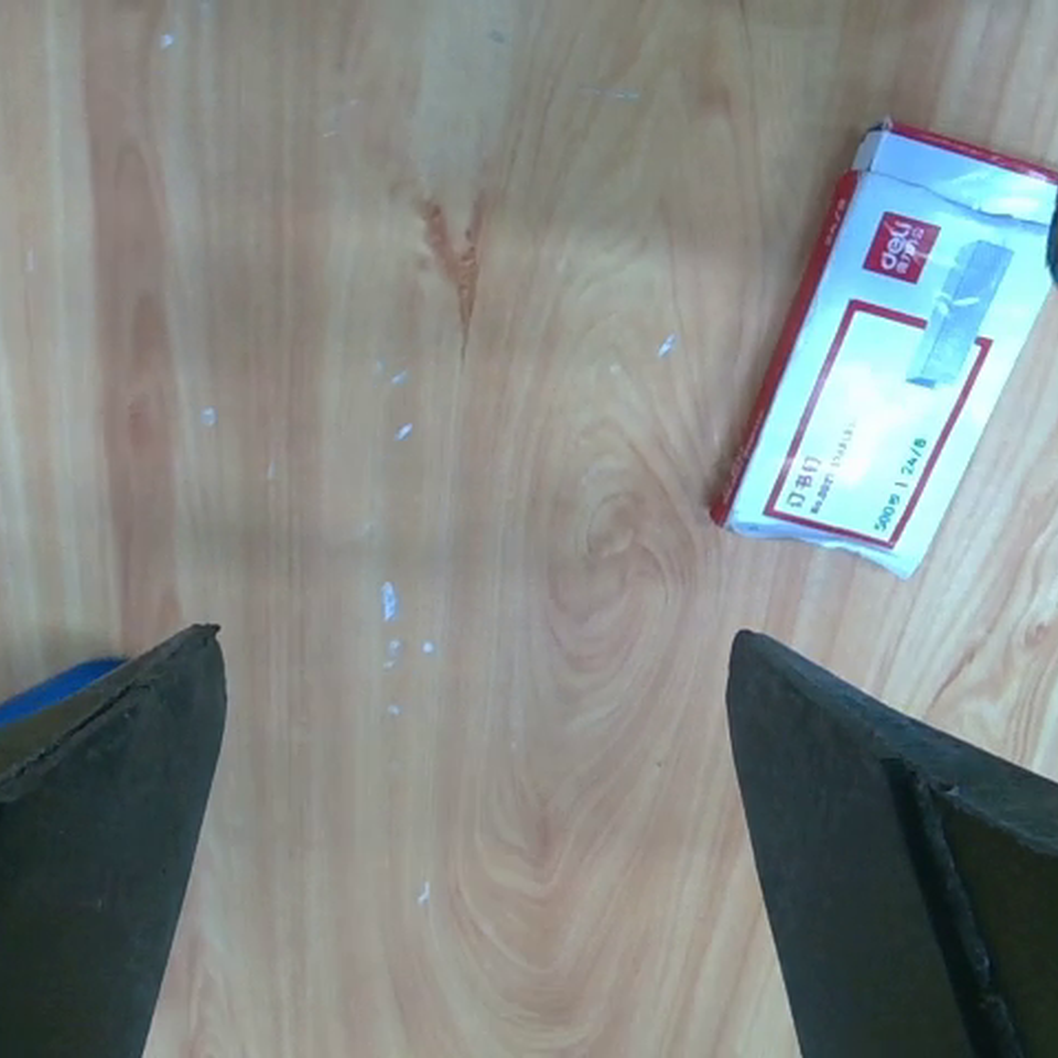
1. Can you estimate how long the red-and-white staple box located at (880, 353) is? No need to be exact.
About 7cm.
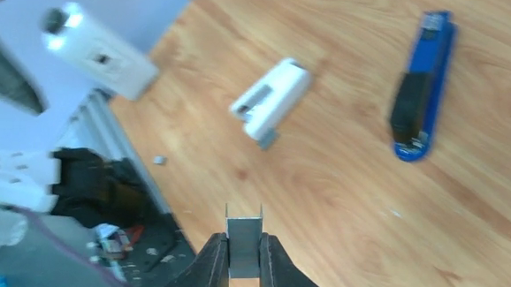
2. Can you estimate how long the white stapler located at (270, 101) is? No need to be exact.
About 10cm.
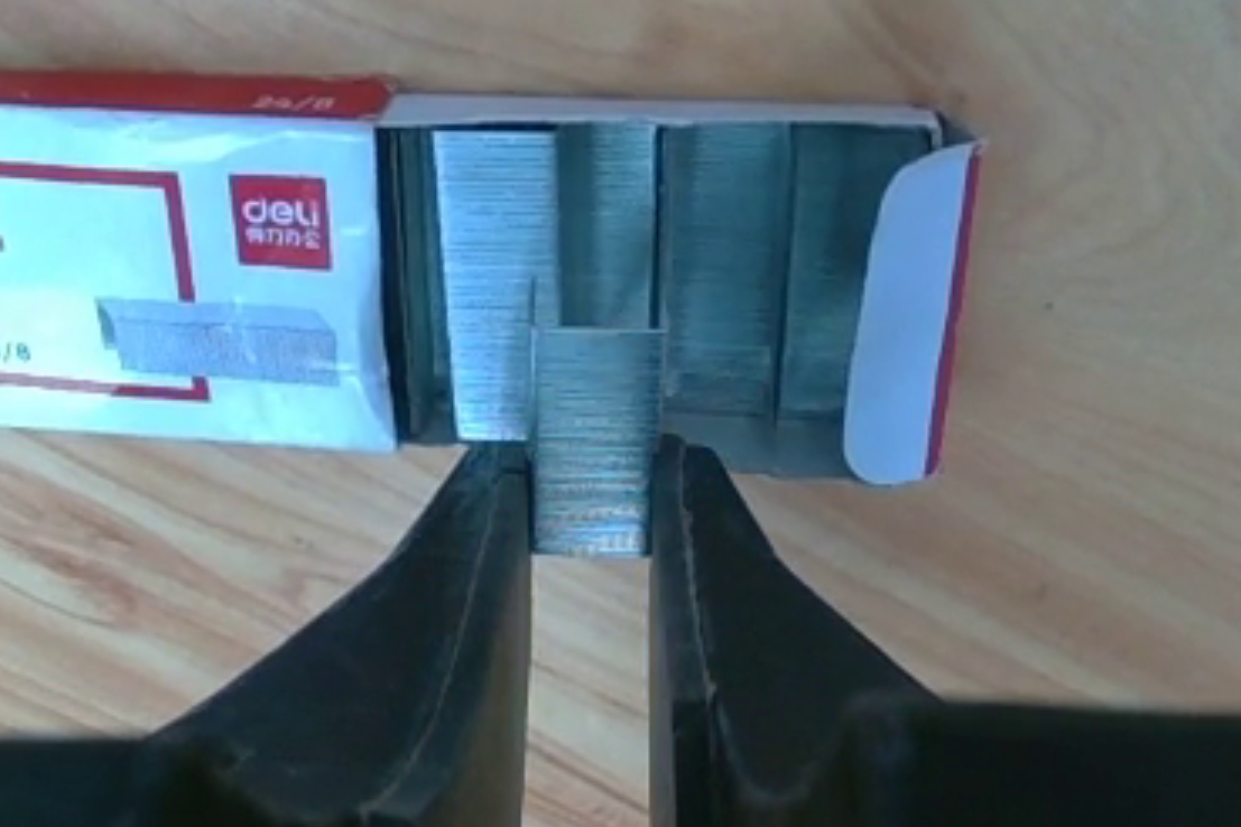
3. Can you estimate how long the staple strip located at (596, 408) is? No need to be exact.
About 2cm.
